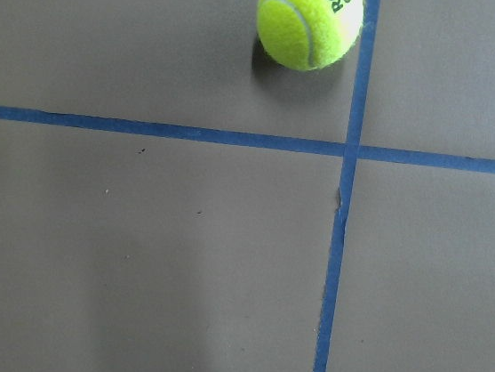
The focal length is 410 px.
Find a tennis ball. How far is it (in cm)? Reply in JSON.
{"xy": [309, 29], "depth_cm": 24.9}
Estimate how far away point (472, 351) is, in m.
0.324
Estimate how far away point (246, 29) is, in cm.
30.8
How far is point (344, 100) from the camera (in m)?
0.310
